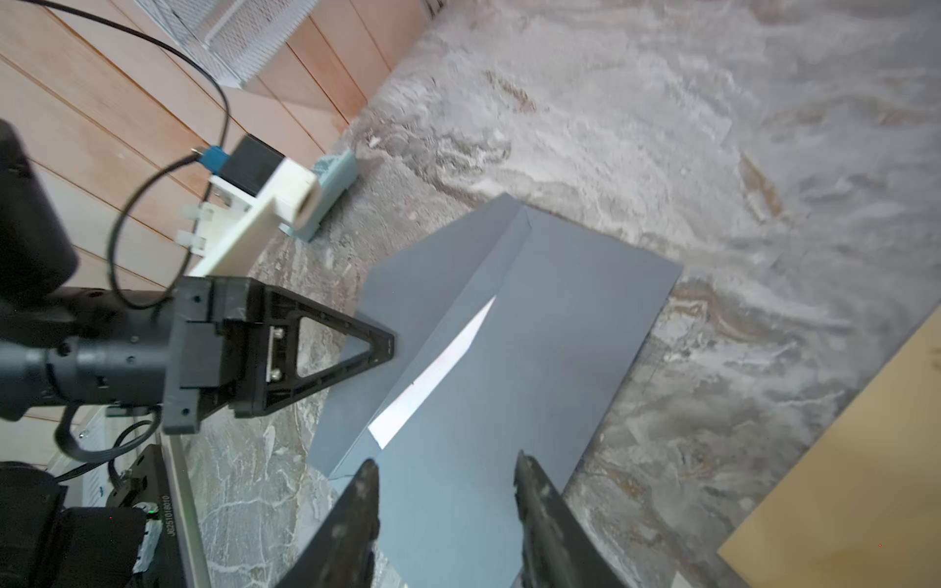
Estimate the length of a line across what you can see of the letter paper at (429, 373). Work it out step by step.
Actual span: about 13.3 cm
Opposite edges: (374, 439), (495, 297)
Span in pixels = sqrt((495 - 374)^2 + (439 - 297)^2) = 187 px
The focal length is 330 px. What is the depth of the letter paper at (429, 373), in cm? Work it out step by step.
Distance = focal length * actual span / span in pixels = 330 * 13.3 / 187 = 23.5 cm
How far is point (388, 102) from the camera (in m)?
0.520
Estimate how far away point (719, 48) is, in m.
0.267
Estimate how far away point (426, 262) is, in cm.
30.4
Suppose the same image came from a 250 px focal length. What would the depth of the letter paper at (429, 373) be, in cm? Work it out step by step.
Distance = focal length * actual span / span in pixels = 250 * 13.3 / 187 = 17.8 cm
